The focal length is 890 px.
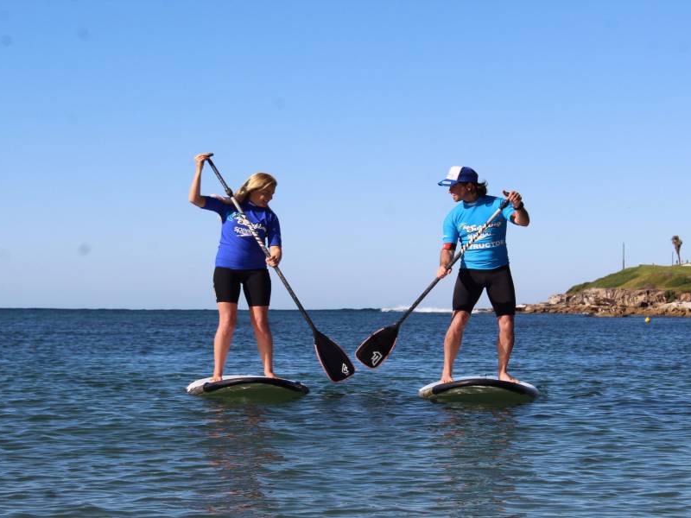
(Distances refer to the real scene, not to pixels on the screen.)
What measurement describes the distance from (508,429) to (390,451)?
2.10 metres

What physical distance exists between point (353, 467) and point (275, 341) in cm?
3489

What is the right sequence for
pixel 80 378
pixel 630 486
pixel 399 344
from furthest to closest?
pixel 399 344 > pixel 80 378 > pixel 630 486

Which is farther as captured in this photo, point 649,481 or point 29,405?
point 29,405

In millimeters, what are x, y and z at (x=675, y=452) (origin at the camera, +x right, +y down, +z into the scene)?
(3499, 2060, 9355)

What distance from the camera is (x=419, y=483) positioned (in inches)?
298

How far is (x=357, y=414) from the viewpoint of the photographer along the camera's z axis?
12.0 metres

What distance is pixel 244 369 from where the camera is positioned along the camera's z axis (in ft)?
73.4

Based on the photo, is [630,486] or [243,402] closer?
[630,486]

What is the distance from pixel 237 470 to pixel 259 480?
535mm

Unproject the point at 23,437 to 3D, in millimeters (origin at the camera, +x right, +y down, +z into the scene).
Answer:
(-3754, 2083, 10505)

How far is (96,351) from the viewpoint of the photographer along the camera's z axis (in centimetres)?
3369

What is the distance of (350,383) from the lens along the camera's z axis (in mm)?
17051

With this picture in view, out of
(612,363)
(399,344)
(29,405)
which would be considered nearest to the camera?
(29,405)

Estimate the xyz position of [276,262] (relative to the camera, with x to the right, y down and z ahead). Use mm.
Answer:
(-934, 42, 12150)

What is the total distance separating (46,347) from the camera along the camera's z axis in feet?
124

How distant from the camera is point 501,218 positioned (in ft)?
39.2

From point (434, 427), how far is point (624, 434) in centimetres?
225

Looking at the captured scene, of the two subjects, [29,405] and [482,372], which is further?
[482,372]

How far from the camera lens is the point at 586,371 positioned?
72.1 feet

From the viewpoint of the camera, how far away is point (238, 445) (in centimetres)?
947

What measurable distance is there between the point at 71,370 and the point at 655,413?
14.9 meters

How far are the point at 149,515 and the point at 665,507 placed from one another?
12.9 ft
